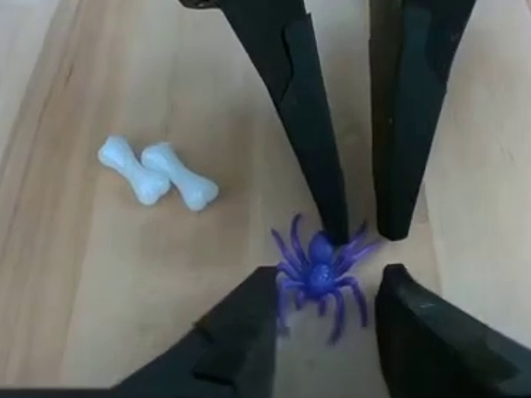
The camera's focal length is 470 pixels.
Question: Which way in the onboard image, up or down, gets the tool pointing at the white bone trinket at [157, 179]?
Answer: up

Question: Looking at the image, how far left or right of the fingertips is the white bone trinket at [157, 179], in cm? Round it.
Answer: left by 4 centimetres

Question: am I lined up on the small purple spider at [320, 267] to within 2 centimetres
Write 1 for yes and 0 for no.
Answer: 1

